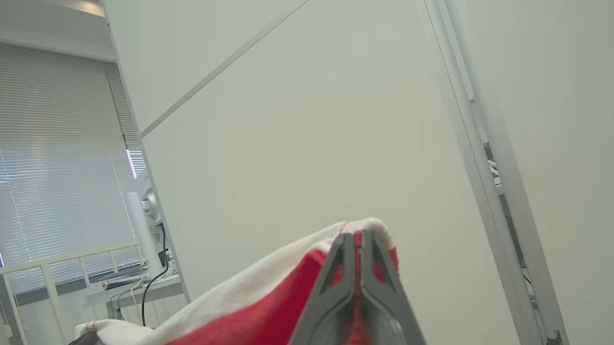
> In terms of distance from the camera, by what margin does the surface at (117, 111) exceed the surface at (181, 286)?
Roughly 131.9 centimetres farther from the camera.
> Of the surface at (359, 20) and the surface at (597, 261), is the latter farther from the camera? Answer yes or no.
no
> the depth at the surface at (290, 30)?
About 75.7 centimetres from the camera.
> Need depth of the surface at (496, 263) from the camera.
The depth is 52.9 centimetres.
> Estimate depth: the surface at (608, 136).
It's 42.0 centimetres away.
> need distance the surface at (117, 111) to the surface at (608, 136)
Looks like 265.5 centimetres.
